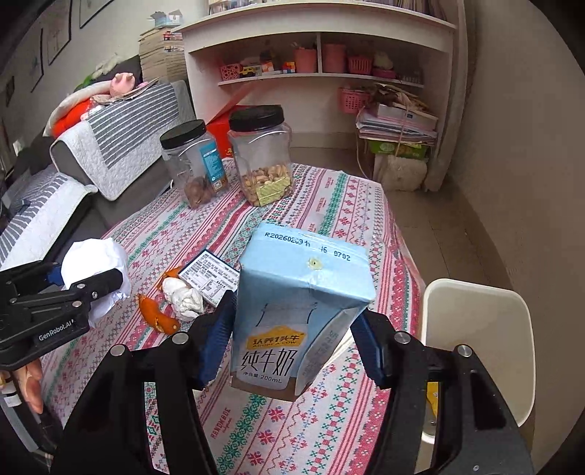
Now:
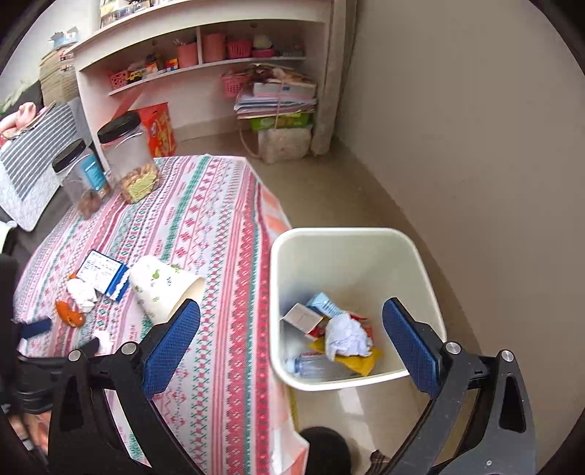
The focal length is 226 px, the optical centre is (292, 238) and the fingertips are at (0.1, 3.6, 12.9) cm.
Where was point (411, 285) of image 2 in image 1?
[518, 351]
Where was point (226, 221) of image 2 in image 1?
[377, 255]
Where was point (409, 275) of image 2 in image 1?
[519, 341]
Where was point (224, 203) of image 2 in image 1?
[374, 235]
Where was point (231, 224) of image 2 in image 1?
[382, 260]
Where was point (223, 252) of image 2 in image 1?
[375, 291]
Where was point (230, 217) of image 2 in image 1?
[381, 252]
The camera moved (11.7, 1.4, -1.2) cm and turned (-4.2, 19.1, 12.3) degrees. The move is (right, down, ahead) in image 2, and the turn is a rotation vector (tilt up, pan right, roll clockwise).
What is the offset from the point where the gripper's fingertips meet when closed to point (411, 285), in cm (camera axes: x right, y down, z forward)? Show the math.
Same point in image 1: (518, 351)
Lens distortion: too large to triangulate
Depth by eye ≈ 30.7 cm
Right of the camera ≈ 18.3 cm
Down from the camera ≈ 7.1 cm
From the fingertips = (right, down, depth) - fingertips = (18.3, 7.1, 30.7) - (0.1, 3.6, 12.9) = (18.2, 3.5, 17.8) cm
Is that point where the fingertips would close? no
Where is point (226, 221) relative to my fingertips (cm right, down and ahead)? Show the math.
Same point in image 1: (377, 255)
Lens distortion: too large to triangulate
Depth by eye ≈ 33.5 cm
Right of the camera ≈ -10.1 cm
Down from the camera ≈ -2.7 cm
From the fingertips = (right, down, depth) - fingertips = (-10.1, -2.7, 33.5) - (0.1, 3.6, 12.9) = (-10.2, -6.3, 20.6) cm
Is that point where the fingertips would close? no
